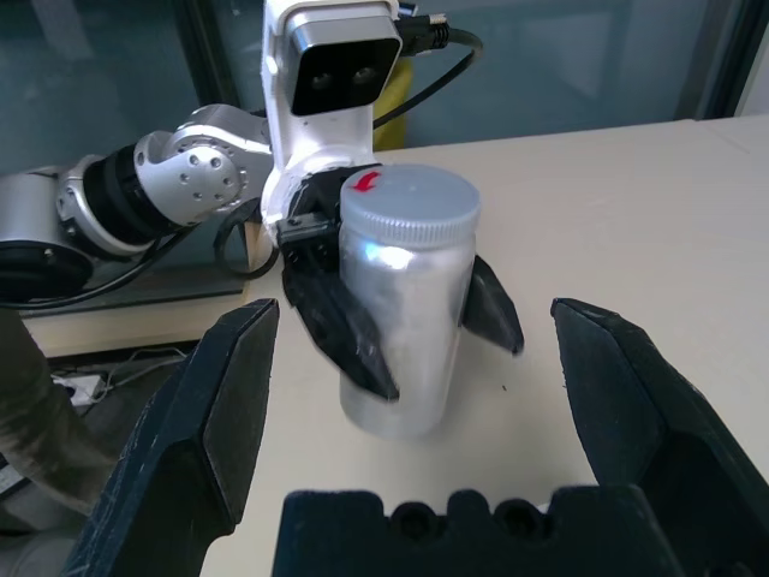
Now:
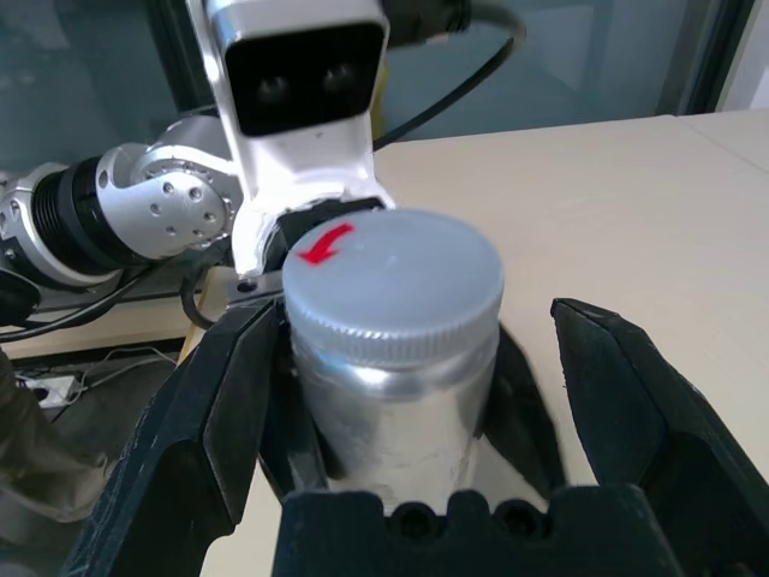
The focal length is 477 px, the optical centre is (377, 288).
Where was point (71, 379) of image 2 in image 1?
[97, 378]
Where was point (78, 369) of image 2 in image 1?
[103, 369]
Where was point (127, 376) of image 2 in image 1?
[151, 376]
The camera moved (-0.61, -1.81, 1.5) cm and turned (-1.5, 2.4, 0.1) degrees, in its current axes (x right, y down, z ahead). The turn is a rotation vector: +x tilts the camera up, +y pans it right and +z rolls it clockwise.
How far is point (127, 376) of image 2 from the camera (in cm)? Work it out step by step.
Same point in image 1: (151, 376)
Lens distortion: small
With the camera's turn undone = (151, 376) rotated by (1.5, -2.4, -0.1) degrees = (127, 365)
Disparity in y = 365 - 376 = -11 px
Pixels from centre = 365 - 288 = 77 px
Depth = (focal length * move down - pixels from centre * move ahead) / disparity = (477 * (-1.81) - 77 * 1.5) / (-11) = (-863.37 - 115.5) / (-11) = -978.87 / (-11) = 89.0 cm
